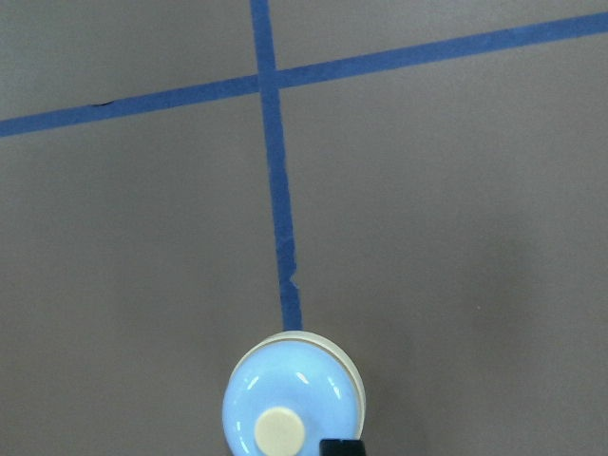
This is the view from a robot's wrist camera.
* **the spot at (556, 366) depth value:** 195 millimeters
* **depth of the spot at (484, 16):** 214 millimeters
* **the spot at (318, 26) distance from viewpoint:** 228 millimeters
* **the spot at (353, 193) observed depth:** 218 millimeters
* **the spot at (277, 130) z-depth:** 227 millimeters
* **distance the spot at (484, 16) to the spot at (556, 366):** 168 millimeters
